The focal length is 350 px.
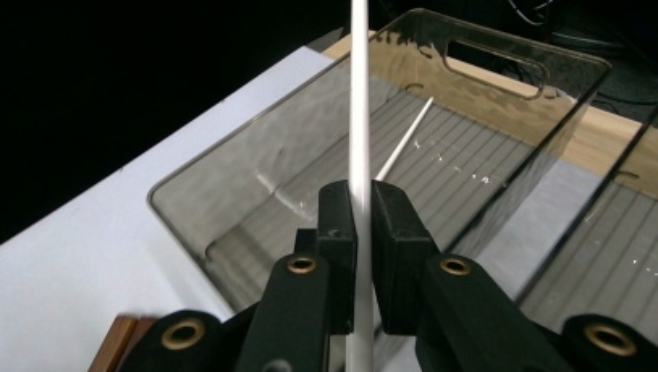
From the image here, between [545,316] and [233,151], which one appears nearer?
[545,316]

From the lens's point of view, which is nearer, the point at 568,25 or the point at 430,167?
the point at 430,167

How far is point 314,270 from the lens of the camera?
68mm

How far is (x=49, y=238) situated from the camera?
0.980ft

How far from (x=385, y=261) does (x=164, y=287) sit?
0.226m

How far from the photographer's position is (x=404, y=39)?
310 mm

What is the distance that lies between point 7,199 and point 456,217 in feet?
1.545

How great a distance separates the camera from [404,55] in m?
0.323

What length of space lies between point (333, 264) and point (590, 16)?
166.8 cm

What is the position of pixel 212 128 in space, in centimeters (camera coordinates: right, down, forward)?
(-12.0, -5.9, 35.8)

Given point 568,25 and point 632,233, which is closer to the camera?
point 632,233

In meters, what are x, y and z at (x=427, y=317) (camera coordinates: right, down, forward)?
(0.020, 0.026, 0.070)

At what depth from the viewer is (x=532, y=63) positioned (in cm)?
25.3

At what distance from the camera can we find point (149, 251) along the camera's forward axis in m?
0.275

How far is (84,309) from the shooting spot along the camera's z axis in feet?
0.827

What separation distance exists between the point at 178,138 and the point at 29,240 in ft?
0.510

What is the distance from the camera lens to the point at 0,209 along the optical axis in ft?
1.252
